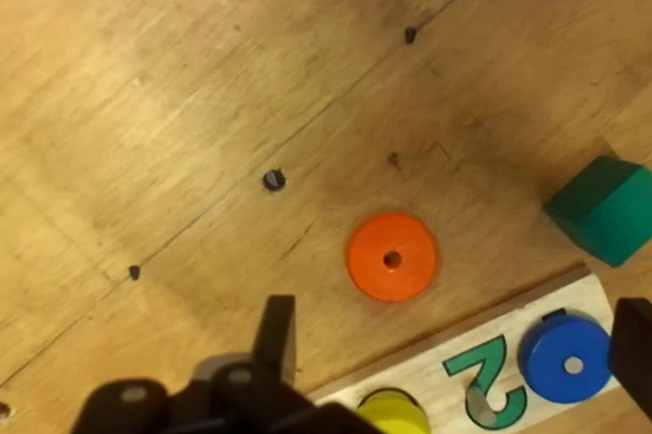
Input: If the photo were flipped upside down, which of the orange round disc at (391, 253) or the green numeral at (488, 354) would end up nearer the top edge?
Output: the green numeral
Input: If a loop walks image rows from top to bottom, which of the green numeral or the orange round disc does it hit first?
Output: the orange round disc
